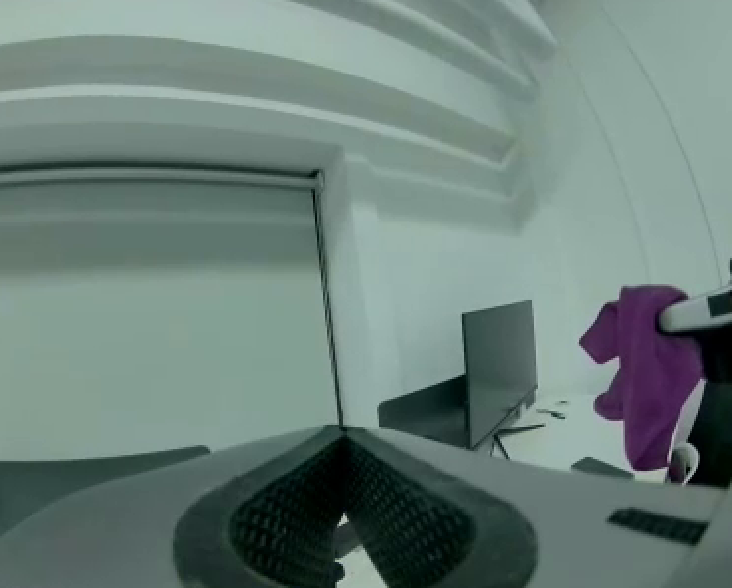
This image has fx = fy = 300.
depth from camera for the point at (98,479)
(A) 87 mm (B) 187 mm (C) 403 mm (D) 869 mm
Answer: C
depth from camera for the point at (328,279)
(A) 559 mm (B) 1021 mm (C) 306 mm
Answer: B
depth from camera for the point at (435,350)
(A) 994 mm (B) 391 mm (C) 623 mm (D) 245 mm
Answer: A
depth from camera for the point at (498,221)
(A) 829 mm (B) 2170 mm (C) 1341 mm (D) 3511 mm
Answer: C
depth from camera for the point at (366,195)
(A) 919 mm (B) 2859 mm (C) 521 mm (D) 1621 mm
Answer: A
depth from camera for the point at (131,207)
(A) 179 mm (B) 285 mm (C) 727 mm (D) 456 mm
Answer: C
